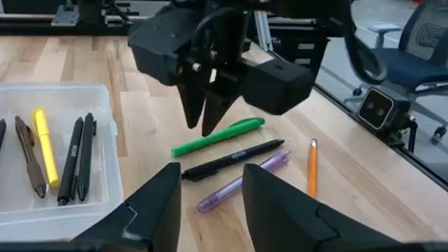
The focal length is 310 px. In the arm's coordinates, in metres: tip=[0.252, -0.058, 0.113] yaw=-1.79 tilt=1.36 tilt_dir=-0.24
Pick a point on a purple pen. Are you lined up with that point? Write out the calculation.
Purple pen: pixel (276, 161)
Where the gripper would land if lowered vertically: below the picture
Gap right in the picture ~ 0.101 m
Gap up in the picture ~ 0.181 m
Picture right, in the arm's axes = (cos(yaw), sin(yaw)) = (cos(-1.79), sin(-1.79)) = (-0.217, -0.976)
Picture up, in the arm's axes = (-sin(yaw), cos(yaw)) = (0.976, -0.217)
Move = gap right * picture right + gap up * picture up = 0.101 * (-0.217, -0.976) + 0.181 * (0.976, -0.217) = (0.155, -0.138) m
New position = tip + move = (0.252, -0.058) + (0.155, -0.138) = (0.407, -0.196) m
Distance to move = sqrt(0.155**2 + (-0.138)**2) = 0.208 m
Lined up (within 0.02 m)? 0.208 >= 0.02, so no
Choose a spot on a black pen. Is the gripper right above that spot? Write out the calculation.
Black pen: pixel (206, 170)
Where the gripper would land if lowered vertically: below the picture
Gap right in the picture ~ 0.023 m
Gap up in the picture ~ 0.171 m
Picture right, in the arm's axes = (cos(yaw), sin(yaw)) = (cos(-1.79), sin(-1.79)) = (-0.217, -0.976)
Picture up, in the arm's axes = (-sin(yaw), cos(yaw)) = (0.976, -0.217)
Move = gap right * picture right + gap up * picture up = 0.023 * (-0.217, -0.976) + 0.171 * (0.976, -0.217) = (0.162, -0.060) m
New position = tip + move = (0.252, -0.058) + (0.162, -0.060) = (0.414, -0.118) m
Distance to move = sqrt(0.162**2 + (-0.060)**2) = 0.173 m
Lined up (within 0.02 m)? 0.173 >= 0.02, so no
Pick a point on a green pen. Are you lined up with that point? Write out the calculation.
Green pen: pixel (249, 124)
Where the gripper would land if lowered vertically: below the picture
Gap right in the picture ~ 0.086 m
Gap up in the picture ~ 0.263 m
Picture right, in the arm's axes = (cos(yaw), sin(yaw)) = (cos(-1.79), sin(-1.79)) = (-0.217, -0.976)
Picture up, in the arm's axes = (-sin(yaw), cos(yaw)) = (0.976, -0.217)
Move = gap right * picture right + gap up * picture up = 0.086 * (-0.217, -0.976) + 0.263 * (0.976, -0.217) = (0.238, -0.141) m
New position = tip + move = (0.252, -0.058) + (0.238, -0.141) = (0.490, -0.199) m
Distance to move = sqrt(0.238**2 + (-0.141)**2) = 0.277 m
Lined up (within 0.02 m)? 0.277 >= 0.02, so no
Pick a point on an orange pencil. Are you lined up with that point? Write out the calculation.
Orange pencil: pixel (311, 157)
Where the gripper would land if lowered vertically: below the picture
Gap right in the picture ~ 0.144 m
Gap up in the picture ~ 0.193 m
Picture right, in the arm's axes = (cos(yaw), sin(yaw)) = (cos(-1.79), sin(-1.79)) = (-0.217, -0.976)
Picture up, in the arm's axes = (-sin(yaw), cos(yaw)) = (0.976, -0.217)
Move = gap right * picture right + gap up * picture up = 0.144 * (-0.217, -0.976) + 0.193 * (0.976, -0.217) = (0.157, -0.182) m
New position = tip + move = (0.252, -0.058) + (0.157, -0.182) = (0.409, -0.240) m
Distance to move = sqrt(0.157**2 + (-0.182)**2) = 0.240 m
Lined up (within 0.02 m)? 0.240 >= 0.02, so no
